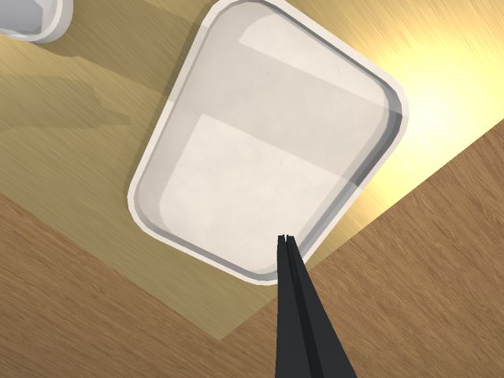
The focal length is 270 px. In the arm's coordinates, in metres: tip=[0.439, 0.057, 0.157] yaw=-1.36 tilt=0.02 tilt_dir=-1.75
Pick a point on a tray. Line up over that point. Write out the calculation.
Tray: at (264, 138)
Where the gripper would land: (266, 143)
Gap right in the picture: about -0.003 m
Gap up in the picture: about 0.005 m
Picture right, in the arm's axes = (cos(yaw), sin(yaw)) = (cos(-1.36), sin(-1.36)) = (0.209, -0.978)
Picture up, in the arm's axes = (-sin(yaw), cos(yaw)) = (0.978, 0.209)
Move = gap right * picture right + gap up * picture up = -0.003 * (0.209, -0.978) + 0.005 * (0.978, 0.209) = (0.004, 0.004) m
Target = tip + move = (0.439, 0.057) + (0.004, 0.004) = (0.443, 0.061) m
Distance to move = sqrt(0.004^2 + 0.004^2) = 0.006 m
Already lined up (within 0.02 m)? 0.006 < 0.02, so yes
